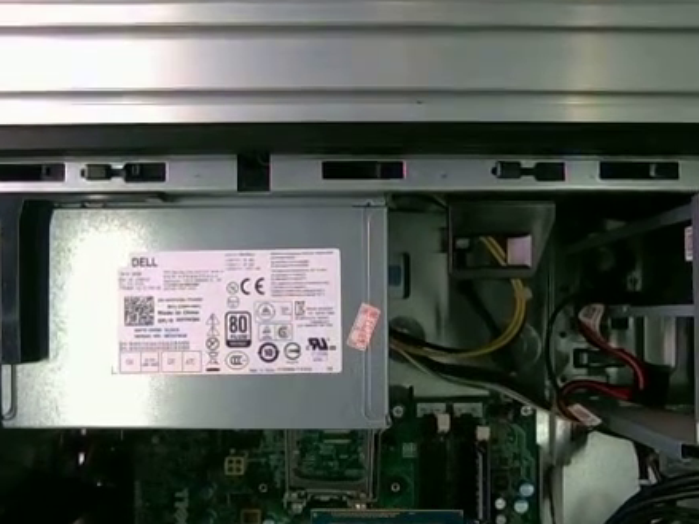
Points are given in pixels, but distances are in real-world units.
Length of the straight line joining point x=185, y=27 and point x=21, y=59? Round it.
About 10 cm.
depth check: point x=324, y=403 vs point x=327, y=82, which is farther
Point x=327, y=82.
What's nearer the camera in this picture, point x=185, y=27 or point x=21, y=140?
Point x=21, y=140.
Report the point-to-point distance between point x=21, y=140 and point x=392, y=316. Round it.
About 22 cm.
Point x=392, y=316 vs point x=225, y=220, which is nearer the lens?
Point x=225, y=220.
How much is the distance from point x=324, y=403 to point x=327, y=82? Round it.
About 23 cm.
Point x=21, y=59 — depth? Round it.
About 39 cm.
